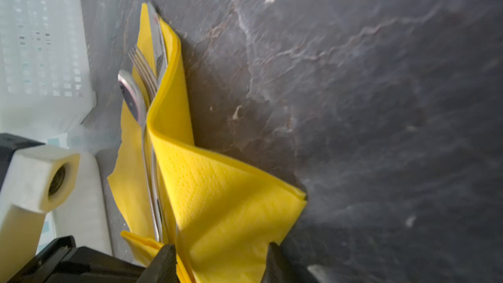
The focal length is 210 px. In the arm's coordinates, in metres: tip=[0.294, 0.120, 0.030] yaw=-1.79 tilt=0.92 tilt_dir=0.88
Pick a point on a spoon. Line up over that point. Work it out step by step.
Spoon: pixel (128, 93)
Going straight down, the gripper lands at: (232, 251)
Gap right in the image: about -0.119 m
Gap up in the image: about 0.075 m
Image right, in the arm's axes = (cos(yaw), sin(yaw)) = (cos(-1.79), sin(-1.79)) = (-0.217, -0.976)
Image up, in the arm's axes = (-sin(yaw), cos(yaw)) = (0.976, -0.217)
Move = gap right * image right + gap up * image up = -0.119 * (-0.217, -0.976) + 0.075 * (0.976, -0.217) = (0.099, 0.100) m
Goal = tip + move = (0.294, 0.120) + (0.099, 0.100) = (0.393, 0.220) m
Distance to move = sqrt(0.099^2 + 0.100^2) = 0.141 m
Lined up to begin with (within 0.02 m)? 0.141 >= 0.02, so no
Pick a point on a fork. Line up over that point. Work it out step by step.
Fork: pixel (145, 66)
Going straight down, the gripper lands at: (232, 251)
Gap right in the image: about -0.100 m
Gap up in the image: about 0.094 m
Image right, in the arm's axes = (cos(yaw), sin(yaw)) = (cos(-1.79), sin(-1.79)) = (-0.217, -0.976)
Image up, in the arm's axes = (-sin(yaw), cos(yaw)) = (0.976, -0.217)
Move = gap right * image right + gap up * image up = -0.100 * (-0.217, -0.976) + 0.094 * (0.976, -0.217) = (0.113, 0.077) m
Goal = tip + move = (0.294, 0.120) + (0.113, 0.077) = (0.407, 0.197) m
Distance to move = sqrt(0.113^2 + 0.077^2) = 0.137 m
Lined up to begin with (within 0.02 m)? 0.137 >= 0.02, so no
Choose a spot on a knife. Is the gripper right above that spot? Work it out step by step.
Knife: pixel (157, 36)
Going straight down, the gripper lands at: (232, 251)
Gap right in the image: about -0.081 m
Gap up in the image: about 0.110 m
Image right, in the arm's axes = (cos(yaw), sin(yaw)) = (cos(-1.79), sin(-1.79)) = (-0.217, -0.976)
Image up, in the arm's axes = (-sin(yaw), cos(yaw)) = (0.976, -0.217)
Move = gap right * image right + gap up * image up = -0.081 * (-0.217, -0.976) + 0.110 * (0.976, -0.217) = (0.125, 0.055) m
Goal = tip + move = (0.294, 0.120) + (0.125, 0.055) = (0.419, 0.175) m
Distance to move = sqrt(0.125^2 + 0.055^2) = 0.137 m
Lined up (within 0.02 m)? 0.137 >= 0.02, so no
